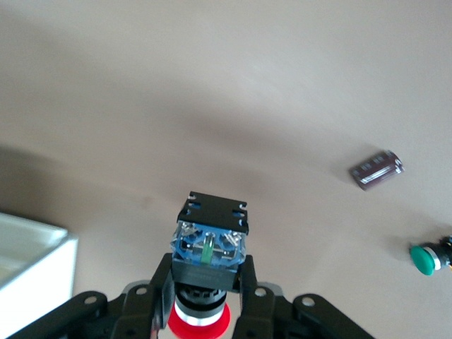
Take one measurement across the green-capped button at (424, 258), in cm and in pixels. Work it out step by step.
Physical size ≈ 2.5 cm
Endpoints: (415, 265), (430, 255)
Size in pixels = sqrt((430 - 415)^2 + (265 - 255)^2) = 18 px
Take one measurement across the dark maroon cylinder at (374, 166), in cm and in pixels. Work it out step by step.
Physical size ≈ 3.2 cm
Endpoints: (370, 157), (382, 181)
Size in pixels = sqrt((382 - 370)^2 + (181 - 157)^2) = 27 px
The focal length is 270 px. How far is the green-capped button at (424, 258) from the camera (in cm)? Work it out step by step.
Depth = focal length * physical size / size in pixels = 270 * 2.5 / 18 = 37.5 cm
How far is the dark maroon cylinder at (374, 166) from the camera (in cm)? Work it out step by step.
Depth = focal length * physical size / size in pixels = 270 * 3.2 / 27 = 32.0 cm
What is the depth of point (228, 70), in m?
0.338
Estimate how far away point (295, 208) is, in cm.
37.6
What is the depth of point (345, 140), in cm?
34.6
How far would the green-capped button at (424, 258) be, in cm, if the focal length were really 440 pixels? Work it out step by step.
Depth = focal length * physical size / size in pixels = 440 * 2.5 / 18 = 61.1 cm
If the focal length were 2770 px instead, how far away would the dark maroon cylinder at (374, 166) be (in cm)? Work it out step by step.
Depth = focal length * physical size / size in pixels = 2770 * 3.2 / 27 = 328.3 cm
